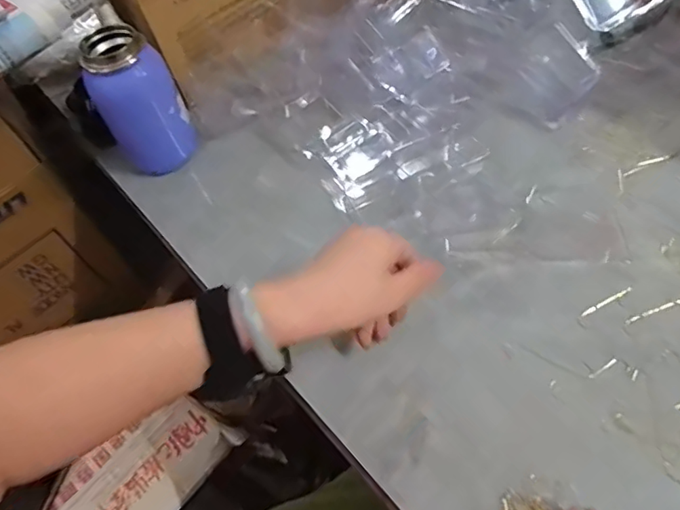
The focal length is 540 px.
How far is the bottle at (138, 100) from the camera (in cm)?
53.4
